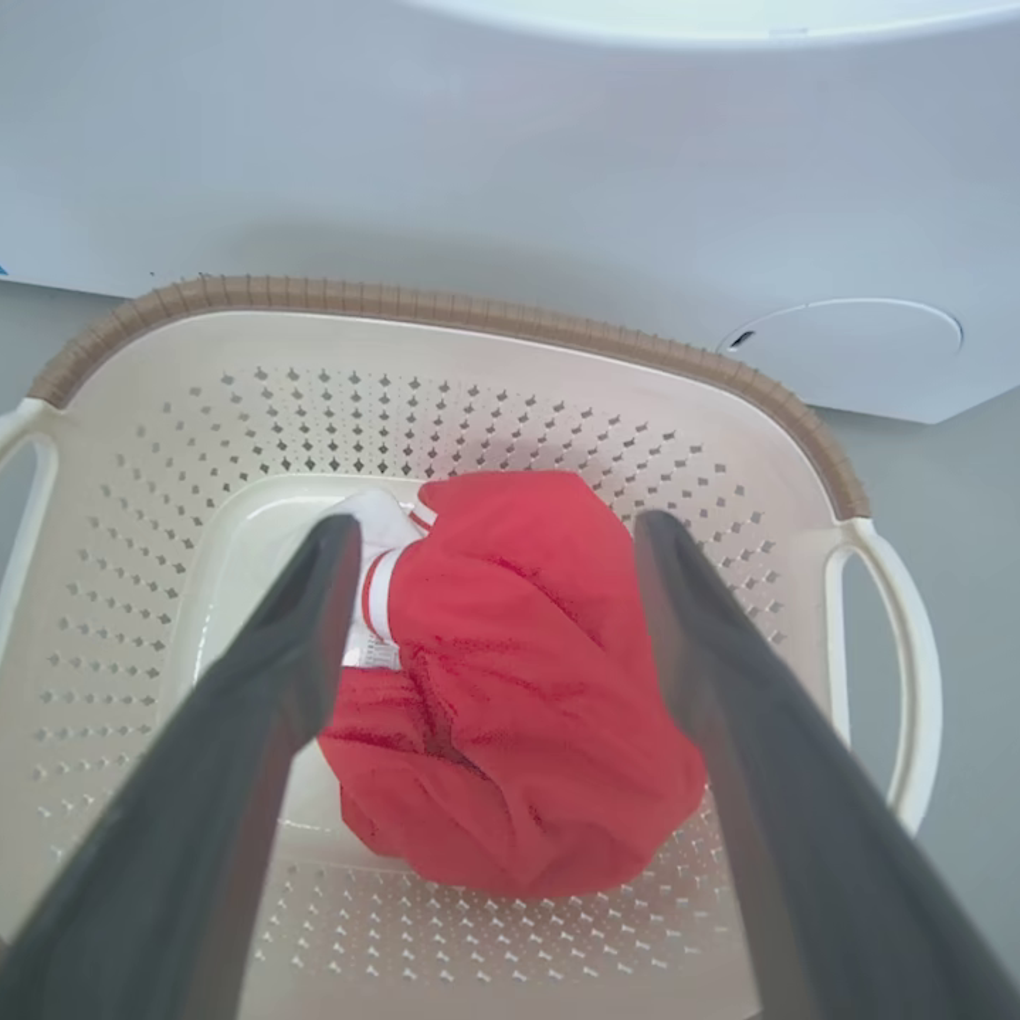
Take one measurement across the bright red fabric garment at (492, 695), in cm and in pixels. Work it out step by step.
Real size ≈ 19.4 cm
Edges: (425, 486), (557, 895)
Size in pixels = √((557 − 425)² + (895 − 486)²) = 430 px
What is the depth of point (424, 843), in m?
0.28
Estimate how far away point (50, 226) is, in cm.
31.5
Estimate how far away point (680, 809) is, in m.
0.29
